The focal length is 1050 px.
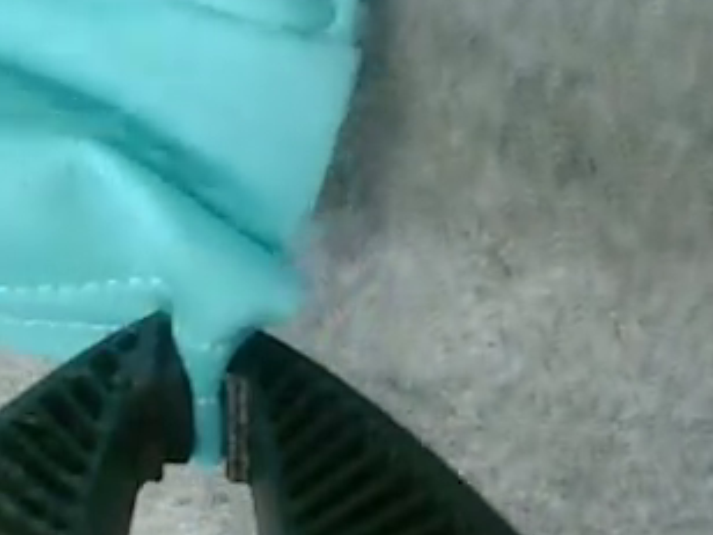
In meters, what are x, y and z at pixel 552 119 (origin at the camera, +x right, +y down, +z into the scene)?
(0.025, -0.019, 0.138)

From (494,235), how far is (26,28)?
6.8cm

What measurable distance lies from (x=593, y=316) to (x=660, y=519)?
42 millimetres

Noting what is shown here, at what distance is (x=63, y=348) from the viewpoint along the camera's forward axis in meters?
0.150

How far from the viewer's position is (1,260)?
0.449 ft

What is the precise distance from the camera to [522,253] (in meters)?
0.149

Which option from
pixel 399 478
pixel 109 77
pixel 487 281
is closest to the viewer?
pixel 399 478

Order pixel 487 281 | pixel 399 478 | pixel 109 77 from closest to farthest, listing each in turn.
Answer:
1. pixel 399 478
2. pixel 109 77
3. pixel 487 281

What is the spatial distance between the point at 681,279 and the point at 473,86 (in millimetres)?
42

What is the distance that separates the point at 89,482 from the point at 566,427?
0.087m

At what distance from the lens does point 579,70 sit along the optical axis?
13.5 cm

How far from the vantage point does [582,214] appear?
0.479 ft

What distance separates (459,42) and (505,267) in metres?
0.034

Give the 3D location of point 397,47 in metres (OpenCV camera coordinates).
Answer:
(0.005, -0.028, 0.133)

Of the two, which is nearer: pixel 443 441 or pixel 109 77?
pixel 109 77

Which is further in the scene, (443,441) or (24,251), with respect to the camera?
(443,441)

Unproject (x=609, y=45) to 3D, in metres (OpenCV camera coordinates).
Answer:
(0.031, -0.028, 0.134)

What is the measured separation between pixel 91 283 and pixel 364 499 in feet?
0.181

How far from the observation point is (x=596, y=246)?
14.9cm

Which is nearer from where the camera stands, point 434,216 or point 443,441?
point 434,216

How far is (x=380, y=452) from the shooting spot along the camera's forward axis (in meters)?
0.110

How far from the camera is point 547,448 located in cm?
16.8

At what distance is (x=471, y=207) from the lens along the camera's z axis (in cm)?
14.5
